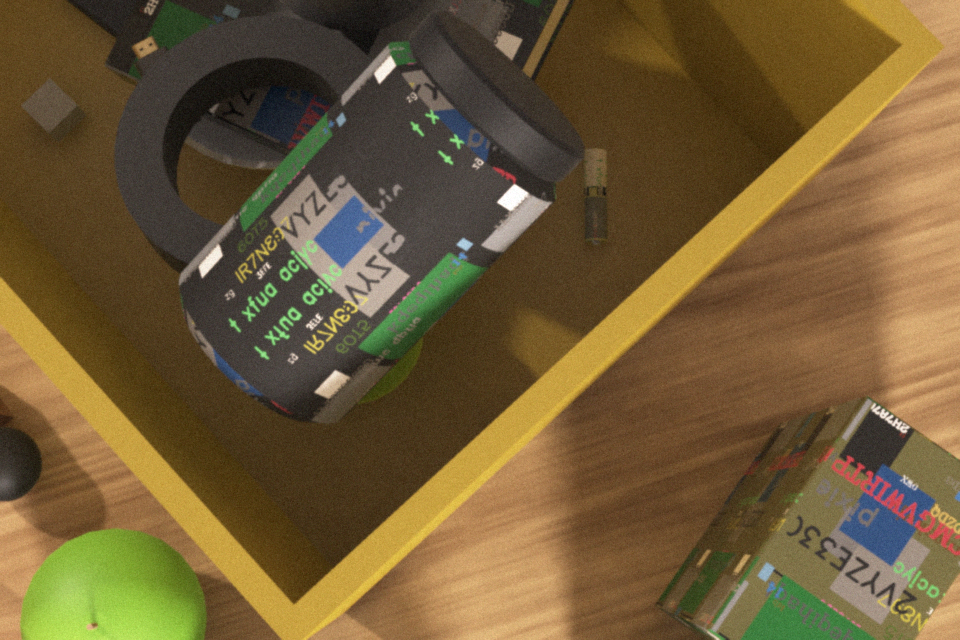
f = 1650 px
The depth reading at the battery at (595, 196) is 77 cm.
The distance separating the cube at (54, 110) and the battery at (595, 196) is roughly 25 cm.
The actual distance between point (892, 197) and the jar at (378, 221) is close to 33 cm.
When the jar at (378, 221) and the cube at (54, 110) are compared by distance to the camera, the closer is the jar.
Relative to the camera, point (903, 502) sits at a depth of 59 cm.
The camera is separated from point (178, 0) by 72 cm.
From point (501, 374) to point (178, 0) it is 22 cm.
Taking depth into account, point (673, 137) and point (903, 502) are 25 cm apart.
